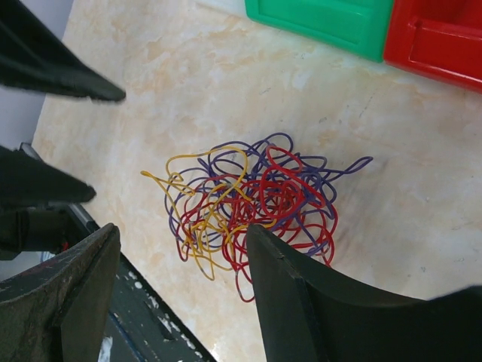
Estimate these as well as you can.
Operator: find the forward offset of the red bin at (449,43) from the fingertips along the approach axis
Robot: About 2.9 inches.
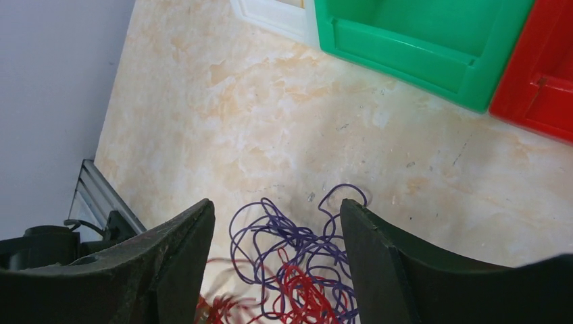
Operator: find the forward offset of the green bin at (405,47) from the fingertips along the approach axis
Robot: About 3.1 inches.
